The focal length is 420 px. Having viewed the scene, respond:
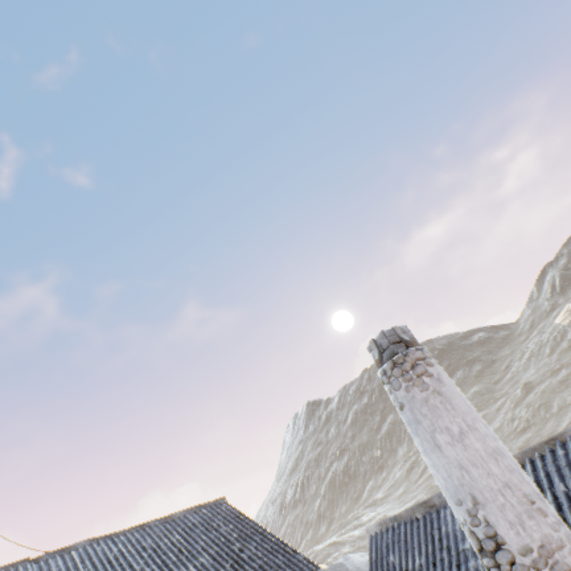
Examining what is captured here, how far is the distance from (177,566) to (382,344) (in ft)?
27.6

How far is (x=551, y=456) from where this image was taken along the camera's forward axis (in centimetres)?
667

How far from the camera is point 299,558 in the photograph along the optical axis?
1012 centimetres

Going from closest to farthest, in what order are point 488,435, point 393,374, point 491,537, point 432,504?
point 491,537, point 488,435, point 393,374, point 432,504

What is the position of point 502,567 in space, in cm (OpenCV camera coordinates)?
(223, 294, 418)

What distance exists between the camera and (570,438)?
658 centimetres

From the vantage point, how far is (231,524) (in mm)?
11822

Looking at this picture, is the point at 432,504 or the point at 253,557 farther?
the point at 253,557

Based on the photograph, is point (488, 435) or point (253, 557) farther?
point (253, 557)

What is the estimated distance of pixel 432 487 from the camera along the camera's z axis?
54.1m

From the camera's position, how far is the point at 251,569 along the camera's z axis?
9.71m

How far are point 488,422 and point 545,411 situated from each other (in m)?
14.0

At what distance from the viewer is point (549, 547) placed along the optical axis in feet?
13.4

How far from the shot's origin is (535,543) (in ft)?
13.5

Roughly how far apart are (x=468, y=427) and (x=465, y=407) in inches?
10.7

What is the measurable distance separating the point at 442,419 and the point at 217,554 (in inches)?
336

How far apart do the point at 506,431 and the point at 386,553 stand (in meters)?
60.1

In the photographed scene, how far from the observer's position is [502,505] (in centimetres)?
434

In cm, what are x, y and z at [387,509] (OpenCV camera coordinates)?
(1539, 3445, 6148)

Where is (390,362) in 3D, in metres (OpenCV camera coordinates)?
(1.35, 1.07, 5.54)

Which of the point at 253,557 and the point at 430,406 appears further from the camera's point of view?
the point at 253,557

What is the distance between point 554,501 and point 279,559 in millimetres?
6869

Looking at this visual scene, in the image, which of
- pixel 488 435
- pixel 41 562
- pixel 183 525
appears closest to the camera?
pixel 488 435
